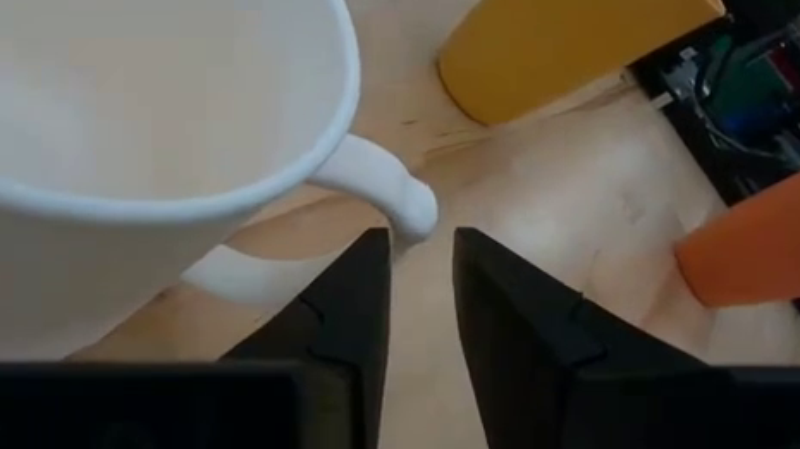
the orange-red cup seen at (785, 239) left/right of gripper - right
depth to the orange-red cup seen at (785, 239) - 14.0in
